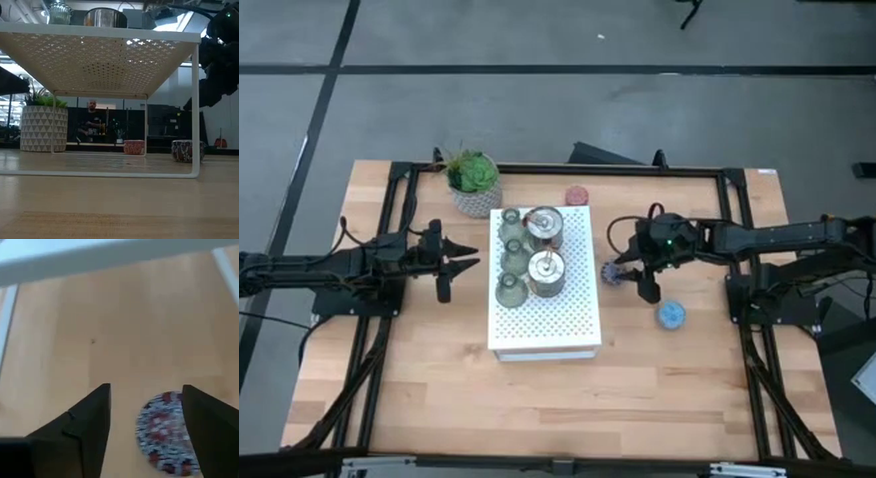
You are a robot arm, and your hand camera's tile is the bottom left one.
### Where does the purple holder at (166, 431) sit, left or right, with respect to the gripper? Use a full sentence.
In the photo, the purple holder at (166, 431) is found to the right of the gripper.

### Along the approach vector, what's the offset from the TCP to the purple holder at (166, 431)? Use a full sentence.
The fingertips would draw even with the purple holder at (166, 431) after a forward move of 0.033 metres.

